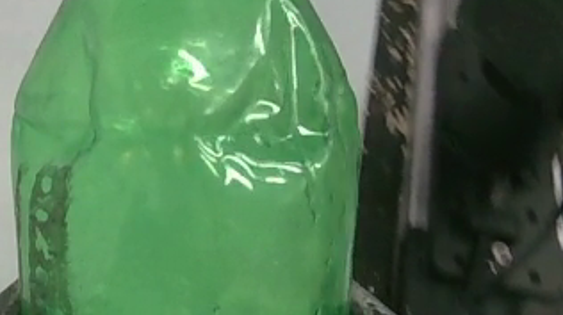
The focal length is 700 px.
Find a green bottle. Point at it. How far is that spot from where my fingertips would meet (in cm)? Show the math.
Where the fingertips would meet: at (189, 292), depth ≈ 14.9 cm
Green bottle: at (186, 161), depth ≈ 9.7 cm
Forward = object depth - fingertip depth = 9.7 - 14.9 = -5.2 cm
Right of the fingertips ≈ 0.0 cm
Down from the fingertips ≈ -2.4 cm
Straight-line distance = √(forward² + right² + down²) = √((-5.2)² + 0.0² + (-2.4)²) = 5.7 cm
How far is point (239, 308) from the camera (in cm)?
10.2
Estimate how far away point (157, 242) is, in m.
0.10
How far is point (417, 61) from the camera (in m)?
0.48
